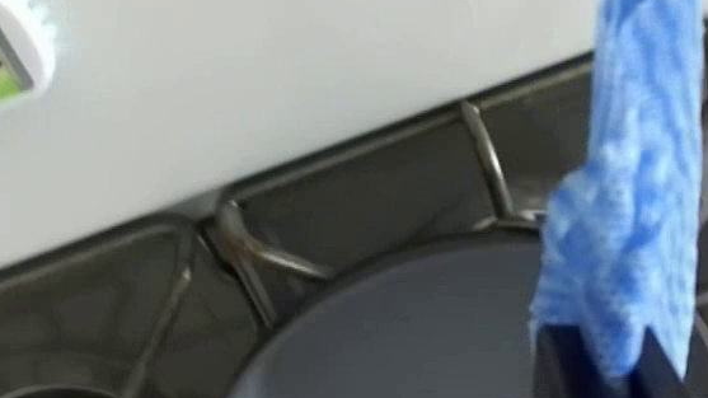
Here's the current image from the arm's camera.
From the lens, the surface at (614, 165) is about 14.3 cm away.
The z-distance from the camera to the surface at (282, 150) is 36.8 cm.
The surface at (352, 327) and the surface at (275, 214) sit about 7.6 cm from each other.
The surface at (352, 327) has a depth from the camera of 32.4 cm.
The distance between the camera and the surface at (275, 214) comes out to 38.1 cm.
